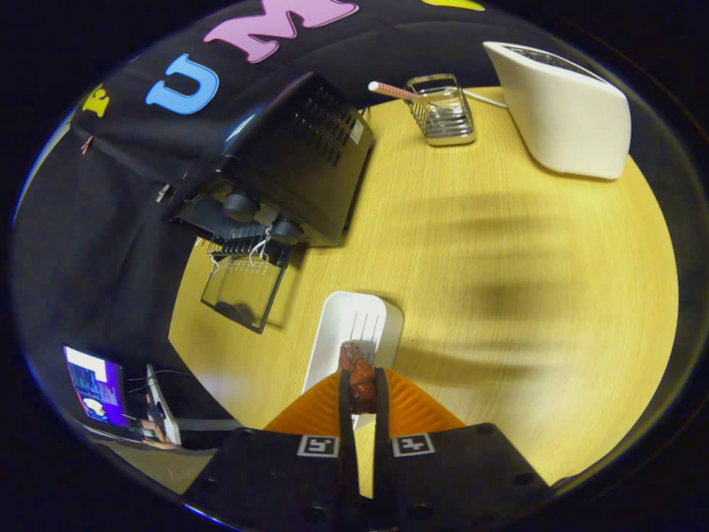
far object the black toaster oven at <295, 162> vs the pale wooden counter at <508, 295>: black toaster oven
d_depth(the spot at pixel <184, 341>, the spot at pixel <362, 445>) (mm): 385
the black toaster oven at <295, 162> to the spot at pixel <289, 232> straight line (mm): 90
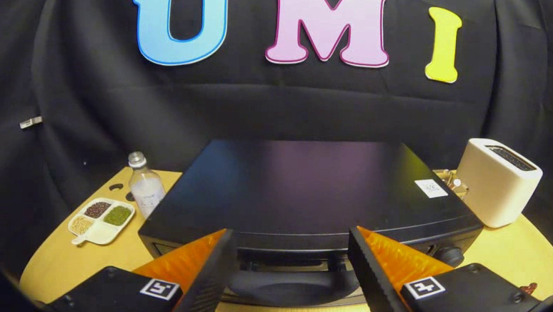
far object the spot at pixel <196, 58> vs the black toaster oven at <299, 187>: spot at pixel <196, 58>
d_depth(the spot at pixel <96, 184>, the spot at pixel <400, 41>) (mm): 158
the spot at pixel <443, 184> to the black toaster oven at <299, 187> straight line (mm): 167
